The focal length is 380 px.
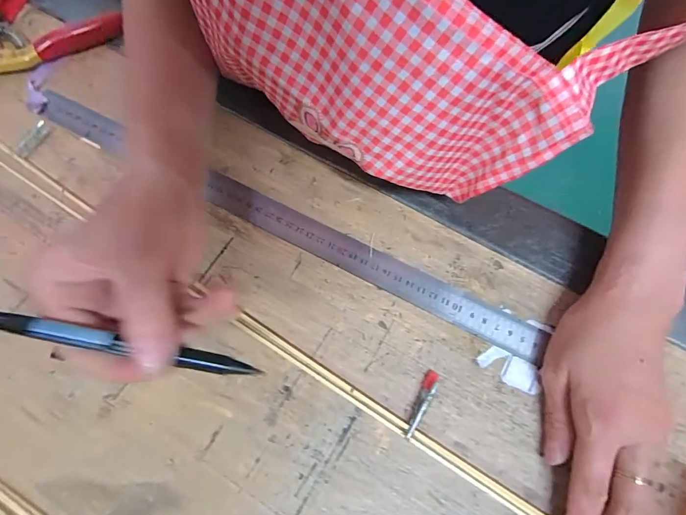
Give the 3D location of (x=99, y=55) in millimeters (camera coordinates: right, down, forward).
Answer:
(-247, -205, 384)

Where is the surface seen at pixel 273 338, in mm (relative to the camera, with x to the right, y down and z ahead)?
(-52, 60, 279)

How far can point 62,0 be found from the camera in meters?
0.411

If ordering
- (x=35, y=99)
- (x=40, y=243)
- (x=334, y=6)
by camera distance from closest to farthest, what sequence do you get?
(x=334, y=6) → (x=40, y=243) → (x=35, y=99)

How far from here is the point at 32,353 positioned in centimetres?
27.3

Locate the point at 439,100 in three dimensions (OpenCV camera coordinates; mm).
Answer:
(51, -82, 199)

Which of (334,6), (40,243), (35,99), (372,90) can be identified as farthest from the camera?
(35,99)

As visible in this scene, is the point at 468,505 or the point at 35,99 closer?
the point at 468,505

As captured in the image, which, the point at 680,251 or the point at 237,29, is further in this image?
the point at 680,251

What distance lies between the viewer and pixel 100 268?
0.177m

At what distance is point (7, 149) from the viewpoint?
332 mm

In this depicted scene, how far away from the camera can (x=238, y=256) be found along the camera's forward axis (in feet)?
1.004

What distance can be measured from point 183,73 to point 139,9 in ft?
0.205

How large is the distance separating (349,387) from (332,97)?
0.619 ft

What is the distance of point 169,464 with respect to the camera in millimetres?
250

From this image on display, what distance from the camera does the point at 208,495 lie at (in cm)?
24.3

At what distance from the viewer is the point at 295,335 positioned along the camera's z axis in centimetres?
28.2

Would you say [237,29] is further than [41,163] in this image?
No

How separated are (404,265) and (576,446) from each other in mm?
163

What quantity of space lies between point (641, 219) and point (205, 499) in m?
0.341

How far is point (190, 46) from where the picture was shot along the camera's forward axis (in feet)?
0.917

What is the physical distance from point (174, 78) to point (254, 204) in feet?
0.352

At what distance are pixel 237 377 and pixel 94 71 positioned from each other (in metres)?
0.337
